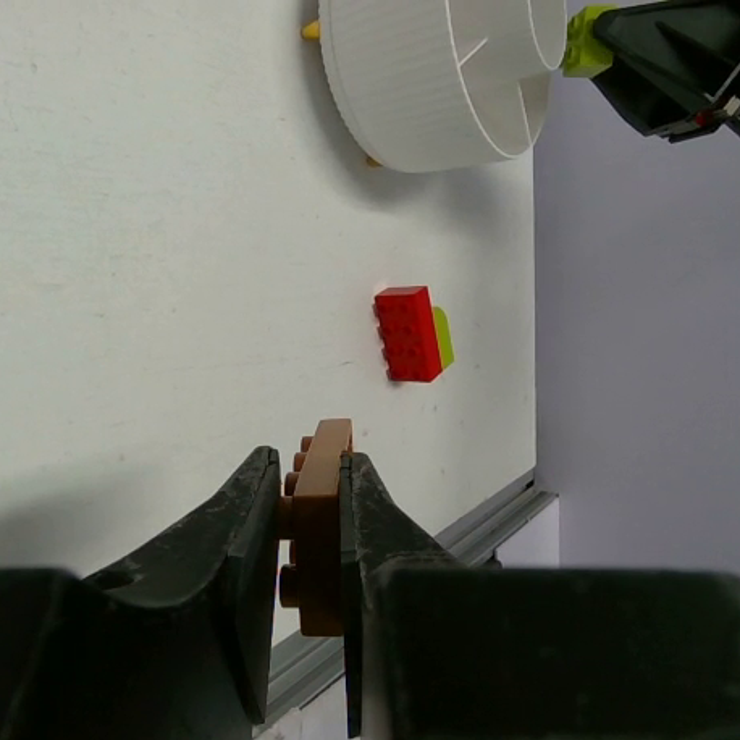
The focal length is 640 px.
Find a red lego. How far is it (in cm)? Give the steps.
Location: (409, 348)
Edges: (400, 287), (416, 380)
Apparent size = sqrt((416 - 400)^2 + (380 - 287)^2) = 94 px
Real size ≈ 6.4 cm
Depth = focal length * real size / apparent size = 640 * 6.4 / 94 = 43.6 cm
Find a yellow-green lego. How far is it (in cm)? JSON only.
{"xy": [590, 57], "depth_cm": 37.8}
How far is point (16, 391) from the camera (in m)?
0.241
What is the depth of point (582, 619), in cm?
3.2
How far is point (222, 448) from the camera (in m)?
0.328
